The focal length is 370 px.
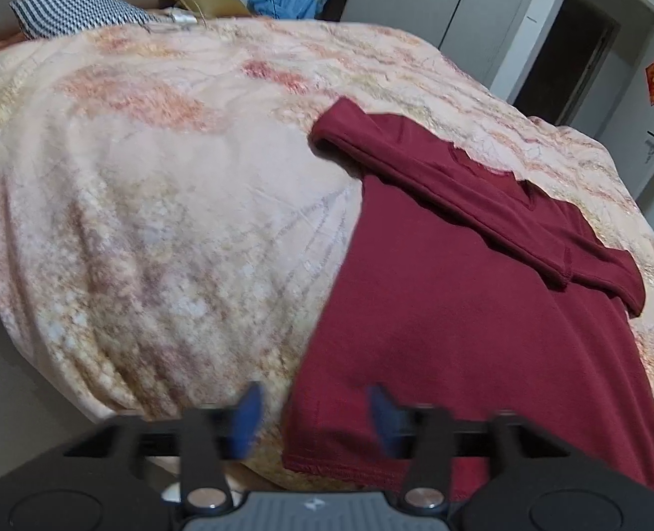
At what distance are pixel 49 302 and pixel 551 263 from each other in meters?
0.476

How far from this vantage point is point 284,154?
355 millimetres

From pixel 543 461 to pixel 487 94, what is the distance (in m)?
1.678

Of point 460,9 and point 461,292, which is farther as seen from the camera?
point 460,9

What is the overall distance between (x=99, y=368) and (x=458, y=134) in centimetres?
69.7

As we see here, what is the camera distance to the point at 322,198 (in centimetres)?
32.4

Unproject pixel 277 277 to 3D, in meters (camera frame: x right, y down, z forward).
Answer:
(-0.035, 0.008, 0.259)

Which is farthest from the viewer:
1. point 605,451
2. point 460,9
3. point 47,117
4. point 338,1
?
point 338,1

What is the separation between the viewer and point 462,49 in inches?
93.81

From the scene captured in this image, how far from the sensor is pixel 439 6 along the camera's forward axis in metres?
2.237

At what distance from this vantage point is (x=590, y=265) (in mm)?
406

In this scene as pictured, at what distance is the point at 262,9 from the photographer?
7.148 feet

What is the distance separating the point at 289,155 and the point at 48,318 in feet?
0.866

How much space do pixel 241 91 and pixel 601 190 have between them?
0.983 m

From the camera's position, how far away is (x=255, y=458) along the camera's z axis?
8.94 inches

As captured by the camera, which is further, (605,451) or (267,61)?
(267,61)

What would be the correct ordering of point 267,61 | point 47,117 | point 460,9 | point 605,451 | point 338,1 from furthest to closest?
point 338,1, point 460,9, point 267,61, point 47,117, point 605,451

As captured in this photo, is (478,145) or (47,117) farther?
(478,145)

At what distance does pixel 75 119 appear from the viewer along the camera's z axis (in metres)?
0.307

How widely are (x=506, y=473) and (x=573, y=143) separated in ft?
5.513

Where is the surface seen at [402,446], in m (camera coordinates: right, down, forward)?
(0.021, 0.048, 0.090)

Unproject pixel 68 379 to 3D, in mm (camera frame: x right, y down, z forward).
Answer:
(-190, 80, 213)

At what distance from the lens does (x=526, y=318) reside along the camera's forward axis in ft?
0.888
